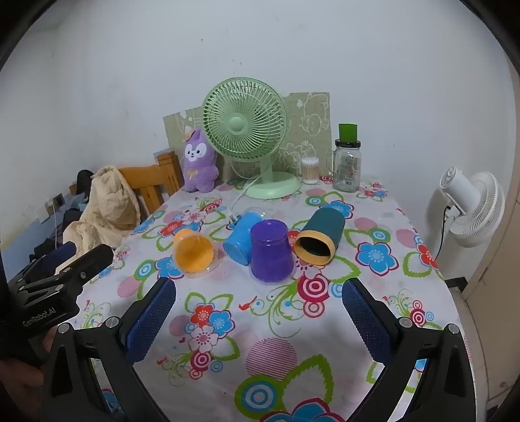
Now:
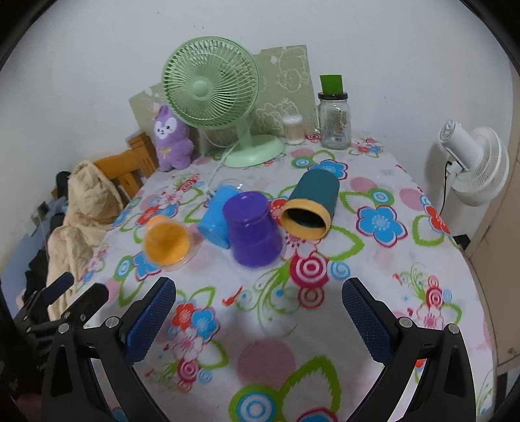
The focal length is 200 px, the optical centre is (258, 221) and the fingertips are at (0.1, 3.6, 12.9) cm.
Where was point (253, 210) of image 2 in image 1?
[275, 234]
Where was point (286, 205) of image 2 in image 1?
[299, 234]
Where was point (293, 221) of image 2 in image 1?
[303, 249]
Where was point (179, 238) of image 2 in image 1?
[203, 251]
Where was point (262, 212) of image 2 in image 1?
[282, 236]
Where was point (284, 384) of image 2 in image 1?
[286, 376]
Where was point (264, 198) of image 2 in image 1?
[285, 226]
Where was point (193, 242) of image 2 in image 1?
[217, 256]
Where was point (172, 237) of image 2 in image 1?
[197, 249]
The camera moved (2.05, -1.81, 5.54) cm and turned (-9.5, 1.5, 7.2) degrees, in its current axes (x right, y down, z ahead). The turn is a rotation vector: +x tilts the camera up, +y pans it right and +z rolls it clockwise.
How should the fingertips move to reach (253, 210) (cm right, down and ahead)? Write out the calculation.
In image 1: (275, 234)
Lens distortion: small
With the camera's turn undone = (275, 234) rotated by (9.5, -1.5, -7.2) degrees = (269, 199)
Shift in x = 269 - 253 = 16 px
Pixels from centre = 269 - 258 = 11 px
Depth = (focal length * move right - pixels from centre * move ahead) / shift = (200 * 2.05 - 11 * 5.54) / 16 = (410 - 60.94) / 16 = 349.06 / 16 = 21.8 cm
Right of the camera = (x - centre x) * depth / focal length = (253 - 258) * 21.8 / 200 = -0.5 cm
Down from the camera = (y - centre y) * depth / focal length = (210 - 221) * 21.8 / 200 = -1.2 cm
From the fingertips = (right, down, depth) - fingertips = (-0.5, -1.2, 21.8) - (0.1, 3.6, 12.9) = (-0.6, -4.8, 8.9) cm
If I closed now, would that point be between the fingertips? no
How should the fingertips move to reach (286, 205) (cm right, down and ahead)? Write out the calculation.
In image 1: (299, 234)
Lens distortion: small
With the camera's turn undone = (299, 234) rotated by (9.5, -1.5, -7.2) degrees = (293, 196)
Shift in y = 196 - 205 = -9 px, too small to triangulate
Depth by eye ~ 25.0 cm
Right of the camera = (x - centre x) * depth / focal length = (286 - 258) * 25.0 / 200 = 3.5 cm
Down from the camera = (y - centre y) * depth / focal length = (205 - 221) * 25.0 / 200 = -2.0 cm
From the fingertips = (right, down, depth) - fingertips = (3.5, -2.0, 25.0) - (0.1, 3.6, 12.9) = (3.4, -5.6, 12.1) cm
If I closed now, would that point be between the fingertips? no
